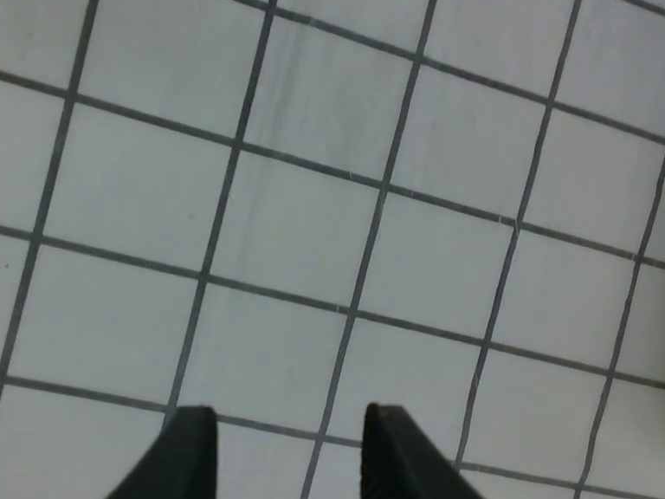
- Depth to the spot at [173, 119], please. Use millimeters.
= 217
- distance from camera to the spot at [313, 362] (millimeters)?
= 237
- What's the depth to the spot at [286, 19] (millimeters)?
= 225
